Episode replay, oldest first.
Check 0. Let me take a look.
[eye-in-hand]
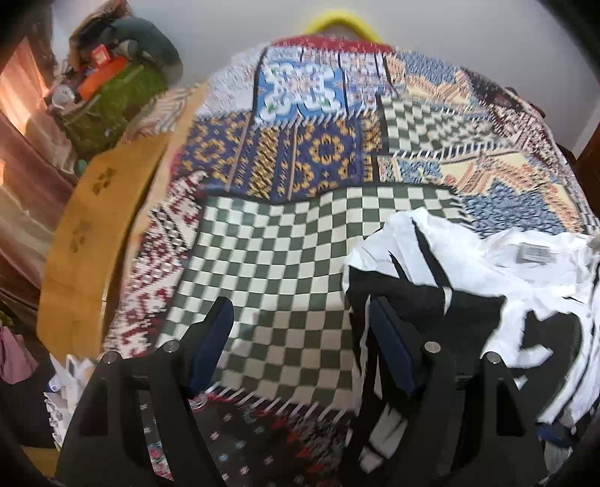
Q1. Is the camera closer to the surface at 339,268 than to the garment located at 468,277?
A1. no

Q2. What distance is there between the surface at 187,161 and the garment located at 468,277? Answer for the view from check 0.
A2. about 12.5 in

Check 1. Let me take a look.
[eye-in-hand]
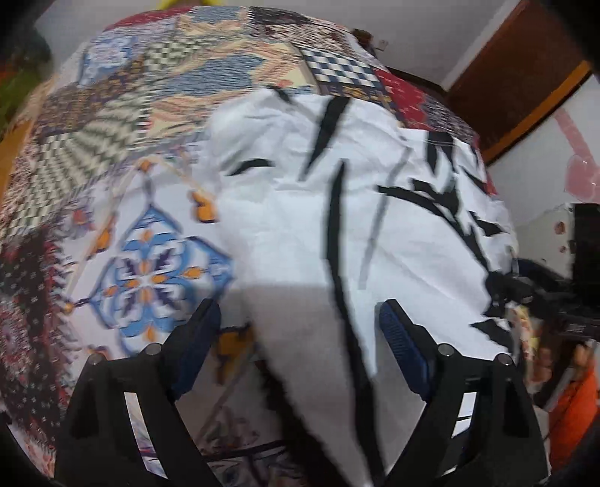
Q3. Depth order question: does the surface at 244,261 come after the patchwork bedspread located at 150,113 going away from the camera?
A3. no

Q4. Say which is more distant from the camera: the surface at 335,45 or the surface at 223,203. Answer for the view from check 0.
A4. the surface at 335,45

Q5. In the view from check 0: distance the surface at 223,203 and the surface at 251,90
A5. about 7.8 in

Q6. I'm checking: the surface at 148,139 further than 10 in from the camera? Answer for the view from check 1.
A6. no

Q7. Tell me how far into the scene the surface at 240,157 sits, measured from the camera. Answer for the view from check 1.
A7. about 5.7 in

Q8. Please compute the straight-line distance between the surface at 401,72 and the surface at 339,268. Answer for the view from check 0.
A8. about 14.6 in

